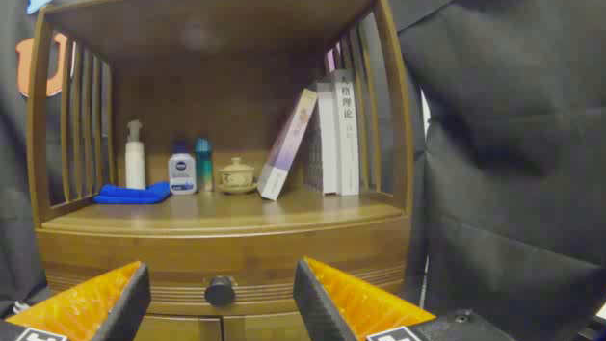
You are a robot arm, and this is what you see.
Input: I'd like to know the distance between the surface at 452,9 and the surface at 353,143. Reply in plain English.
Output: Best guess: 73.5 centimetres.
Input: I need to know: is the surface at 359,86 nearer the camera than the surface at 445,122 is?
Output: Yes
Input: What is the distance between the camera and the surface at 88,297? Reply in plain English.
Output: 8.9 centimetres or so.
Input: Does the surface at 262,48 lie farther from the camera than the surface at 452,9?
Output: No
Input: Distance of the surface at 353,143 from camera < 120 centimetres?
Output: Yes
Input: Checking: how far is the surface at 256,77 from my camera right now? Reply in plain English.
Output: The surface at 256,77 sits about 74.8 centimetres away.
